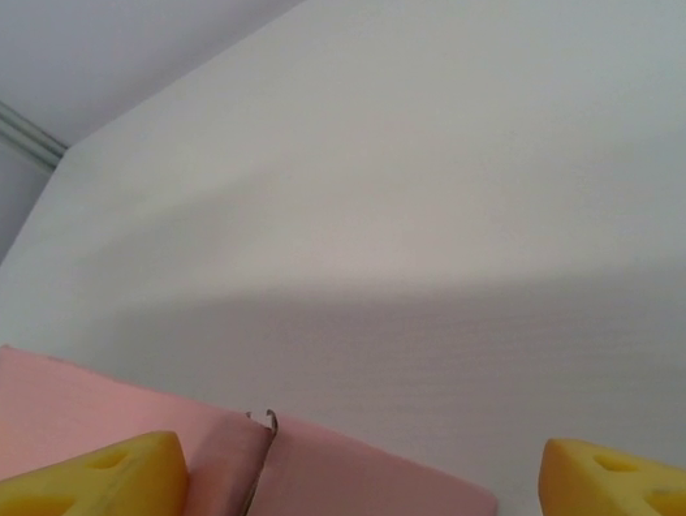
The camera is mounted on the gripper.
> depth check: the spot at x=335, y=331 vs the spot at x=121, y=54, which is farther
the spot at x=121, y=54
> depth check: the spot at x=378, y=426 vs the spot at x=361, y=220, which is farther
the spot at x=361, y=220
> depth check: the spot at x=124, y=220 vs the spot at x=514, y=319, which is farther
the spot at x=124, y=220
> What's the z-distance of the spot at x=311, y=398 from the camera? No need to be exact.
22 cm
